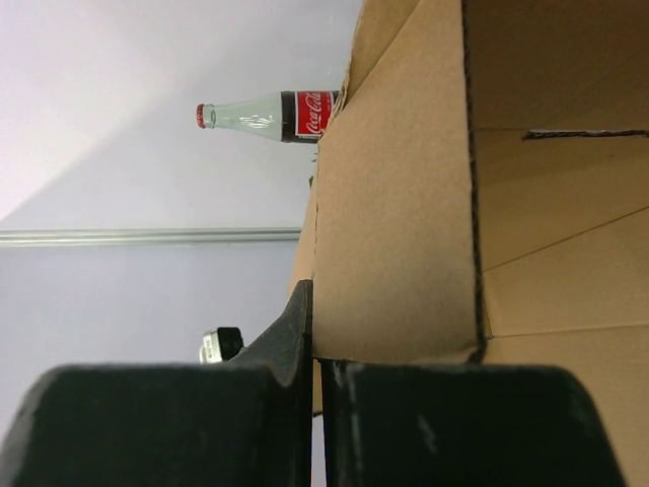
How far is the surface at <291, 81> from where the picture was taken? ~67.6 centimeters
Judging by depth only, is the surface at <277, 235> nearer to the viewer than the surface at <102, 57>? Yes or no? No
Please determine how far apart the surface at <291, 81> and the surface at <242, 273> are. ~48.8 centimeters
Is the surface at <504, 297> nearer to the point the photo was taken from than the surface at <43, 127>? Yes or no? Yes
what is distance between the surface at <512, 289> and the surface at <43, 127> ~82.3 centimeters
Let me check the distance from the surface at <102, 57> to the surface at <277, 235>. ~54.6 centimeters
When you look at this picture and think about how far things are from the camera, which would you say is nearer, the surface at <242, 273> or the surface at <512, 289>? The surface at <512, 289>
